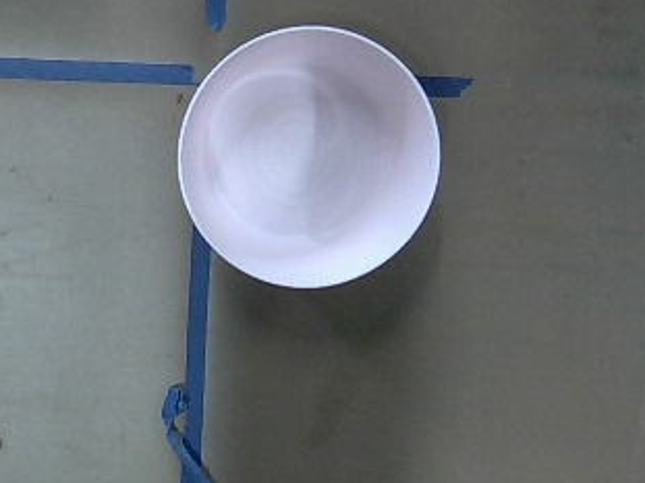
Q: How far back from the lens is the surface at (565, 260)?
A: 51.1 cm
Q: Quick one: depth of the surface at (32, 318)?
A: 48.2 cm
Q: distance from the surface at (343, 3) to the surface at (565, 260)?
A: 17.4 cm
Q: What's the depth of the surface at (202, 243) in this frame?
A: 48.6 cm
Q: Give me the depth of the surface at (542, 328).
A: 51.6 cm
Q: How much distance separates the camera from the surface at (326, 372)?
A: 50.7 cm
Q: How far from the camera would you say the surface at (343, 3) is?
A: 47.1 cm
